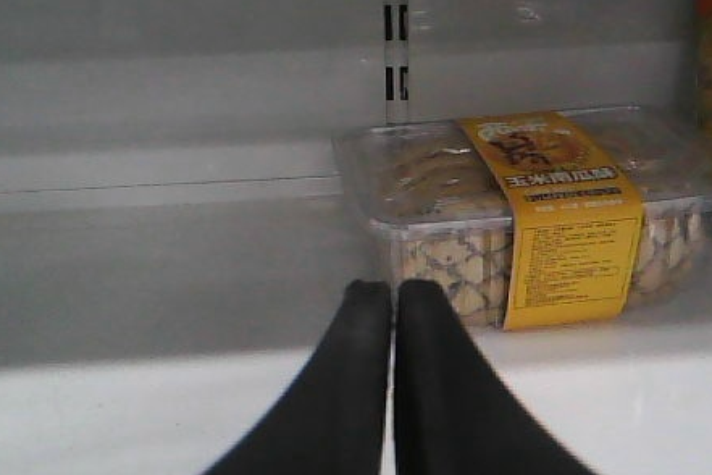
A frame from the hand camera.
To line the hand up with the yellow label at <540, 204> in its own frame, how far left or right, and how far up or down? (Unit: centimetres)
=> right: 8.2 centimetres, then down: 12.3 centimetres
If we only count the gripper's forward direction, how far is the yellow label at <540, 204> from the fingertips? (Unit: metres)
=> around 0.297 metres
